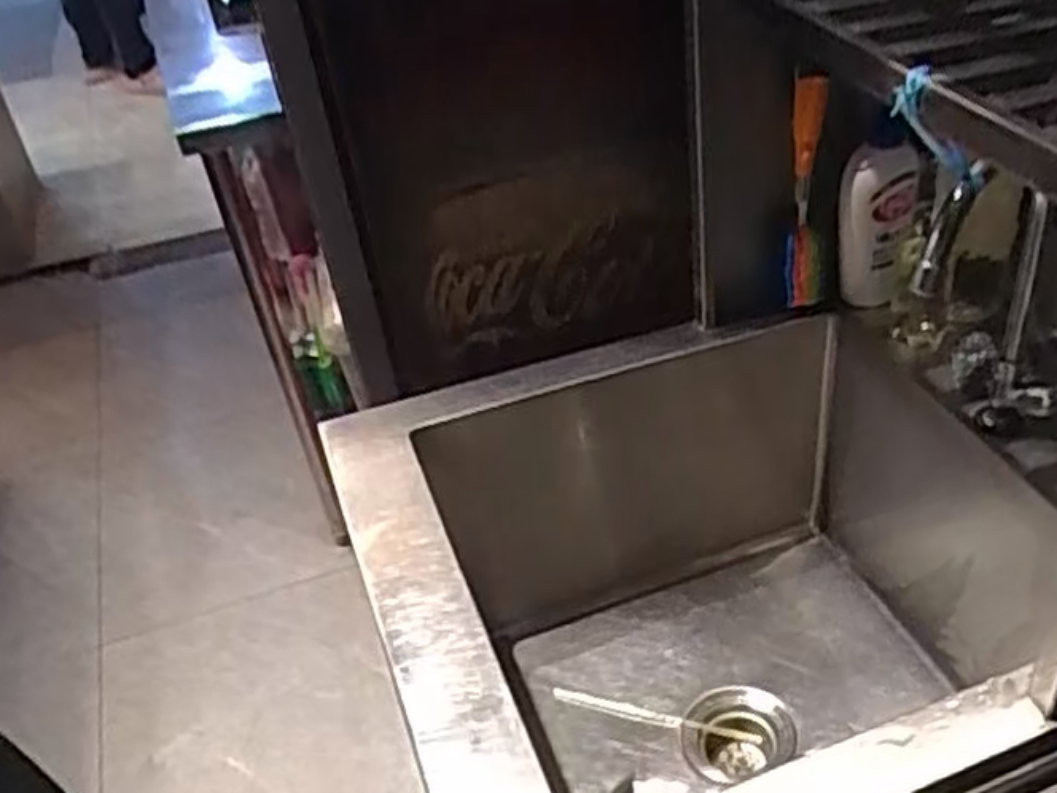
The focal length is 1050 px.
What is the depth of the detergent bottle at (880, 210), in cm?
103.7
